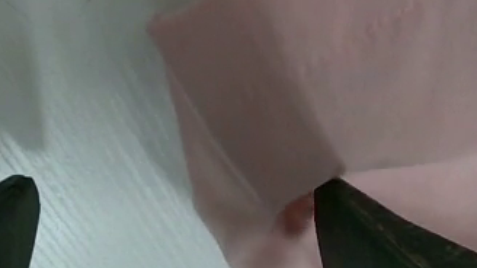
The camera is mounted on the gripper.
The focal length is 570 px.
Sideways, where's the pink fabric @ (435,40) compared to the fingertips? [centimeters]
6.6 cm right.
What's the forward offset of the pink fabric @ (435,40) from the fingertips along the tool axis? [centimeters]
2.5 cm.
